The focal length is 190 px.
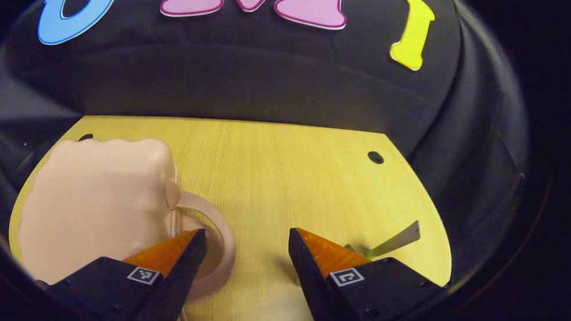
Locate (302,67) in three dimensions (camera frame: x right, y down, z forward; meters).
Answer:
(0.048, -0.242, 0.384)

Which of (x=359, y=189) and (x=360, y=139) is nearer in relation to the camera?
(x=359, y=189)

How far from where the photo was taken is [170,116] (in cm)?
44.5

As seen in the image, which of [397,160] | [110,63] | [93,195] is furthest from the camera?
[397,160]

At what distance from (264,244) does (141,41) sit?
0.521 meters

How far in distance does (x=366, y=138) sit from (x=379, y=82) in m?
0.221

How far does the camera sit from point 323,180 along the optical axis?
425 millimetres

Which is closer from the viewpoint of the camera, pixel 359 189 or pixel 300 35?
pixel 300 35

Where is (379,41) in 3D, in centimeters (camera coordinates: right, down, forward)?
(25.9, -32.2, 33.3)

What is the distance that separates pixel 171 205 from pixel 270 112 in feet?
1.290

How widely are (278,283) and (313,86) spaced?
0.480 metres

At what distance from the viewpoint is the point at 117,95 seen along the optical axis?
0.326 m

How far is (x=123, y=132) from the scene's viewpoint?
37.4 centimetres

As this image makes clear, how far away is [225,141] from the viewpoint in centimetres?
44.3

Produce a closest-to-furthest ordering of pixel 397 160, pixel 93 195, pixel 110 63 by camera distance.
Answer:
1. pixel 93 195
2. pixel 110 63
3. pixel 397 160

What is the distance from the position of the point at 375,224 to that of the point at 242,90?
47.2cm

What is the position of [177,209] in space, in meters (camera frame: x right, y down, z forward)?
(-0.120, 0.068, 0.182)

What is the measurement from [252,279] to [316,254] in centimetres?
19.7

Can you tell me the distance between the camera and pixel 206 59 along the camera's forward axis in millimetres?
320

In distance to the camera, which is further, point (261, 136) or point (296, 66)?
point (261, 136)

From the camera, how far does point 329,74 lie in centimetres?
41.0

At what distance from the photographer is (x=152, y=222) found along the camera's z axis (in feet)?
0.441

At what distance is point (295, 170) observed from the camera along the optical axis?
0.429 m
